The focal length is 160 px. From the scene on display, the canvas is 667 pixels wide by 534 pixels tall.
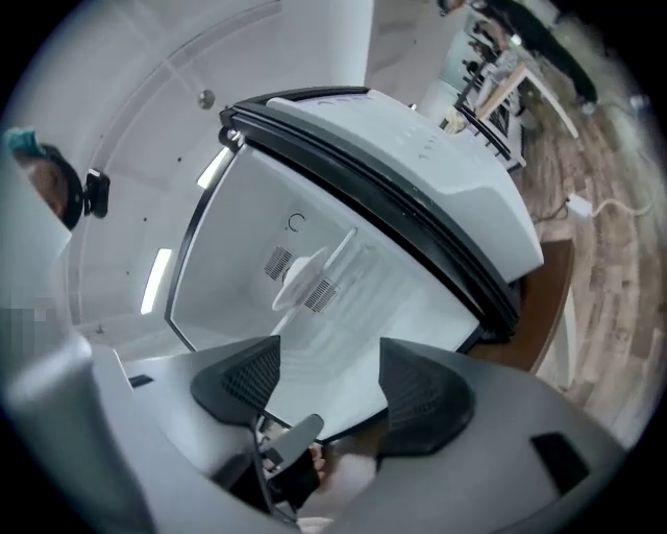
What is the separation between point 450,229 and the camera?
117 mm

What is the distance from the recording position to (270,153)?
171 mm

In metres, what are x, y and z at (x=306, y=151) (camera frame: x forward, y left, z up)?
(0.128, 0.024, 0.106)

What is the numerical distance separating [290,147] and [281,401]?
43.1 cm

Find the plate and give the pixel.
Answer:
(307,274)

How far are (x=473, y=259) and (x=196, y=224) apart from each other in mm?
362

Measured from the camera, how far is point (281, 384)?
0.30 meters

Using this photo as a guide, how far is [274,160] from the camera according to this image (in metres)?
0.17

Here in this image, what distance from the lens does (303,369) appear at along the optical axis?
14.70 inches

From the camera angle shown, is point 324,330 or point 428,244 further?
point 324,330

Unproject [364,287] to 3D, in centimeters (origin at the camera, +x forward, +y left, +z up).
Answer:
(38.9, -8.1, -5.8)

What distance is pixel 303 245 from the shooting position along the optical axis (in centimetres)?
39.7

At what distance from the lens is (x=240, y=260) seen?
1.124 feet

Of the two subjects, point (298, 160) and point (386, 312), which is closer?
point (298, 160)

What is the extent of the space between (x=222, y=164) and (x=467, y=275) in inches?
13.44

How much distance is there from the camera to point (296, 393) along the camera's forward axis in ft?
0.98

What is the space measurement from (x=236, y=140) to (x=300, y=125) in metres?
0.12

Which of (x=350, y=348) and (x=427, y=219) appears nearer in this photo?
(x=427, y=219)
